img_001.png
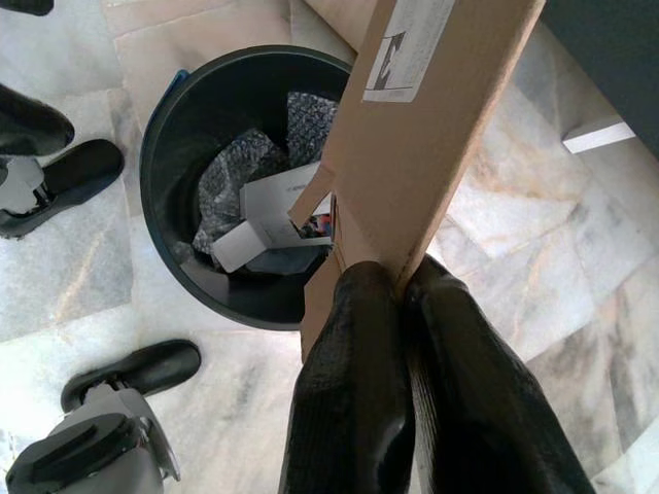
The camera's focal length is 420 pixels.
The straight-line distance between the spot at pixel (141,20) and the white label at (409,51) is 65.0 cm.
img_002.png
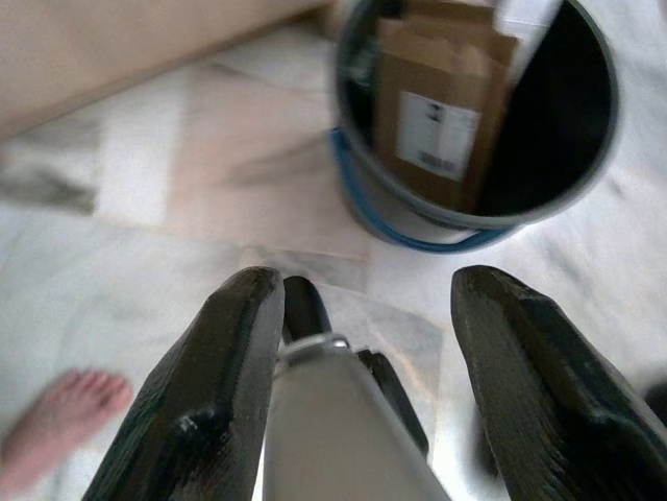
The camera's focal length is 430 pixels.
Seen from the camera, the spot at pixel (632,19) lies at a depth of 74.8 cm.
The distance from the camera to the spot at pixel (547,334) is 6.7 cm.
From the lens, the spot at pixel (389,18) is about 45.1 cm away.
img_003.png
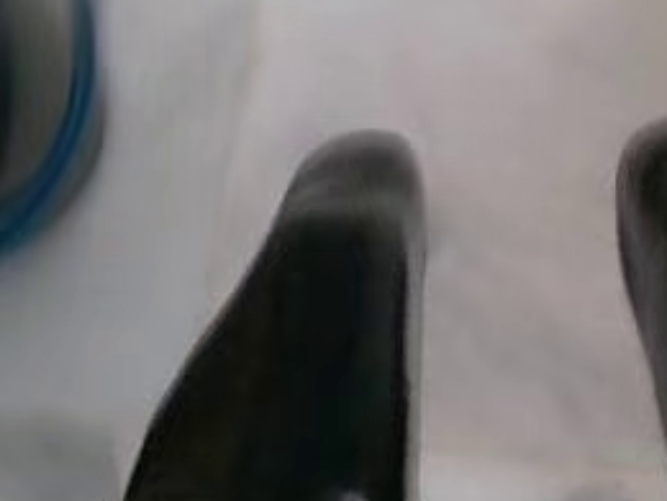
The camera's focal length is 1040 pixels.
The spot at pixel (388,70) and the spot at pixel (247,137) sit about 10.2 cm from each other.
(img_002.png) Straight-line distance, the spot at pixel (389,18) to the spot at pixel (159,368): 47.6 cm.
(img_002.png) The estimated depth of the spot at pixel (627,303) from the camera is 66.9 cm.
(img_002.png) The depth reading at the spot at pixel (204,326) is 7.0 cm.
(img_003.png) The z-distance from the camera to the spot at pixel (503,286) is 66.2 cm.
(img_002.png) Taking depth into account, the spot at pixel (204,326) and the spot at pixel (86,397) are 62.5 cm apart.
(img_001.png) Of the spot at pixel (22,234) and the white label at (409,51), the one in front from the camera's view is the white label at (409,51).
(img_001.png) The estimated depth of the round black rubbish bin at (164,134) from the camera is 39.1 cm.
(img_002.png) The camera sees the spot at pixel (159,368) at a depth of 6.5 cm.
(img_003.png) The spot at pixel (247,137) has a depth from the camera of 68.1 cm.
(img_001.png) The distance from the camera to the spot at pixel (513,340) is 82.4 cm.
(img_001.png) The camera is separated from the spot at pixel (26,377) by 57.2 cm.
